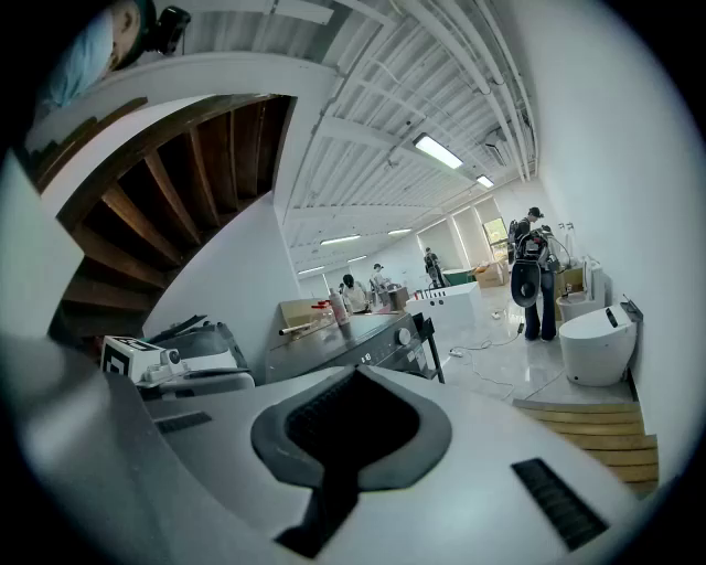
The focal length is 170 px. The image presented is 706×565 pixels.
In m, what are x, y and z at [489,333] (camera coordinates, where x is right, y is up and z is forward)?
(1.959, -0.745, 2.045)

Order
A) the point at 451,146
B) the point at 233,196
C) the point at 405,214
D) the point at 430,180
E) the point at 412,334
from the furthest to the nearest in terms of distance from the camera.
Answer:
the point at 405,214 > the point at 430,180 > the point at 451,146 > the point at 233,196 > the point at 412,334

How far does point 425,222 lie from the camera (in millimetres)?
4867

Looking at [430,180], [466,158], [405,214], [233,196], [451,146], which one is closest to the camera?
[233,196]

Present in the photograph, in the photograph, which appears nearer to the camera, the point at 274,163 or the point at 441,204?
the point at 274,163

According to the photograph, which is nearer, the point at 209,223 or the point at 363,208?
the point at 209,223

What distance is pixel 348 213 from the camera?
3.263 metres

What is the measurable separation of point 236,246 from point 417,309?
3.423 metres

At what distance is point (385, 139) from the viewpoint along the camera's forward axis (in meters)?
1.532

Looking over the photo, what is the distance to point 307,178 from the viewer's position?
1996 mm

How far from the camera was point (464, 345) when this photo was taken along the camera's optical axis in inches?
81.71

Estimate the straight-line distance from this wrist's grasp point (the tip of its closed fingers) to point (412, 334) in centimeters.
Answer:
61.4

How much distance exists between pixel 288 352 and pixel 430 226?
5565 millimetres

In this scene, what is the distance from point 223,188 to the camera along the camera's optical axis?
1139mm

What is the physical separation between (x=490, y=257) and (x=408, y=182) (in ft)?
11.554

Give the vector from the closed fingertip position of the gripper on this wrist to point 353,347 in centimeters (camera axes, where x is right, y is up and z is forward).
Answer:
(-0.6, -15.2, 41.2)

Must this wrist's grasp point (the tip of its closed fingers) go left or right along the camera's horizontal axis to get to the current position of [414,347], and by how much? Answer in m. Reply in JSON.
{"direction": "right", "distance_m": 0.239}

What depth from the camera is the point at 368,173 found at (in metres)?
2.346

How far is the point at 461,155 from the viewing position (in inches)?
87.00

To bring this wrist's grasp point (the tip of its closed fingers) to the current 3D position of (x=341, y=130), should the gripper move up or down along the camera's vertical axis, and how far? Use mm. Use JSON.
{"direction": "up", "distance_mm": 1478}

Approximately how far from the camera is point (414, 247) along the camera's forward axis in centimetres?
515.4

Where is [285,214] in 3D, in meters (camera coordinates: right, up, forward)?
(-1.088, 1.042, 2.288)

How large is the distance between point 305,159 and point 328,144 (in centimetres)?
39.8

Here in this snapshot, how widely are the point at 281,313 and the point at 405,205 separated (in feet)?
12.682

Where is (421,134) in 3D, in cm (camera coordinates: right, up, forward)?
(68.7, 159.8, 135.4)

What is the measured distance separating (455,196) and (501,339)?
3.975 meters

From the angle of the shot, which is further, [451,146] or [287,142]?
[451,146]
